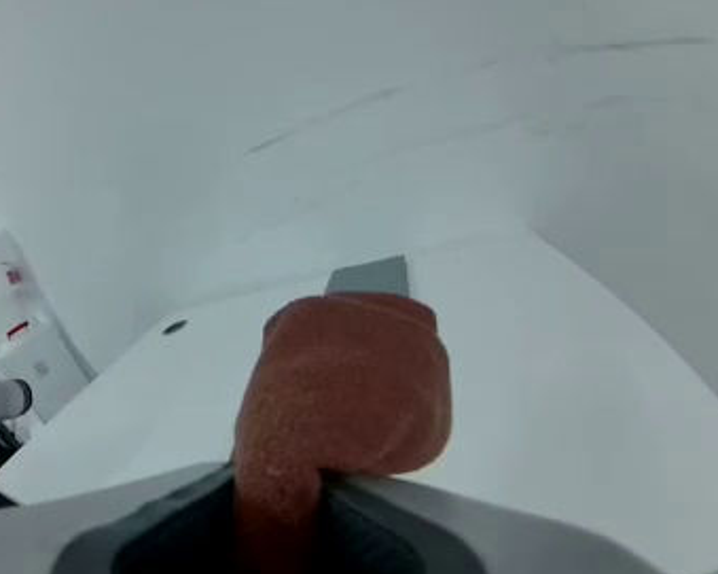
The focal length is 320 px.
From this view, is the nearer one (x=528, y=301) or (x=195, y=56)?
(x=528, y=301)

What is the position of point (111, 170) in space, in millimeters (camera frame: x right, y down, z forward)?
(-653, -342, 680)

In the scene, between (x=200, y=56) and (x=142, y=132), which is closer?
(x=200, y=56)

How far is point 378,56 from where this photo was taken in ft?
1.85

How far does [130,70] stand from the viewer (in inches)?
22.77

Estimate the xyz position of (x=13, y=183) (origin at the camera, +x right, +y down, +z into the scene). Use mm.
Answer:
(-1208, -426, 705)

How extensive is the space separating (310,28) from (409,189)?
1.239 feet

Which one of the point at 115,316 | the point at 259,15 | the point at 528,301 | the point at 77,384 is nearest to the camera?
the point at 528,301

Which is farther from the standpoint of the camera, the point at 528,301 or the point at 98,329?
the point at 98,329

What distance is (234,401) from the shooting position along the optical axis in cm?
37.4

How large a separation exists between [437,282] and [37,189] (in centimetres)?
124.8

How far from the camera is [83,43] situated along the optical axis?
54.0 cm

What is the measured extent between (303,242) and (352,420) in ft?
2.13

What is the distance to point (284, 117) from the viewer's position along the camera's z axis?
0.62 meters

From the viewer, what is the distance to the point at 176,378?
18.25 inches

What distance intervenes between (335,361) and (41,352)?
1.44 m

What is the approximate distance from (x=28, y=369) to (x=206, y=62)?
1.25m

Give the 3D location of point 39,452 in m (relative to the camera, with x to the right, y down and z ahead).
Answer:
(-0.508, 0.277, 0.312)

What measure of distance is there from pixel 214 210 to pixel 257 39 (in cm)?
39.6

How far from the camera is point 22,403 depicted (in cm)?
11.4

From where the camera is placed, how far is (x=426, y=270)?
1.977 ft

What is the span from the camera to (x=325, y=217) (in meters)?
0.69

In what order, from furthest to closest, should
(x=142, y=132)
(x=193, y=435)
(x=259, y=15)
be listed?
1. (x=142, y=132)
2. (x=259, y=15)
3. (x=193, y=435)
